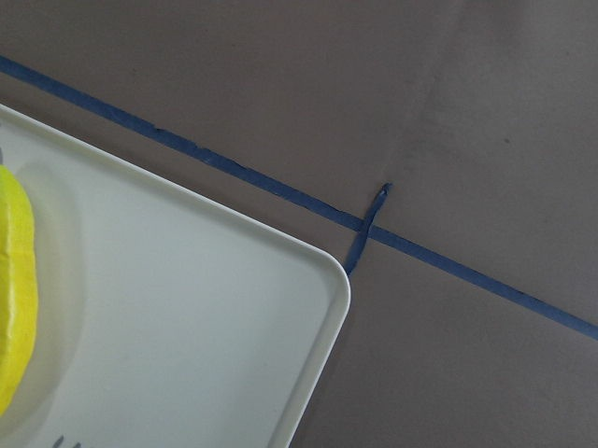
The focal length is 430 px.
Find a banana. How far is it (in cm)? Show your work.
Pixel: (17, 256)
Edges: (18, 183), (18, 385)
Size in pixels = 385 − 183 = 202 px
Physical size ≈ 12.2 cm
Distance = focal length × physical size / size in pixels = 430 × 12.2 / 202 = 26.0 cm
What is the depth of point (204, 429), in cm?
29.9
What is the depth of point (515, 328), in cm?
34.2
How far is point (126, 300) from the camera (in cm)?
29.4
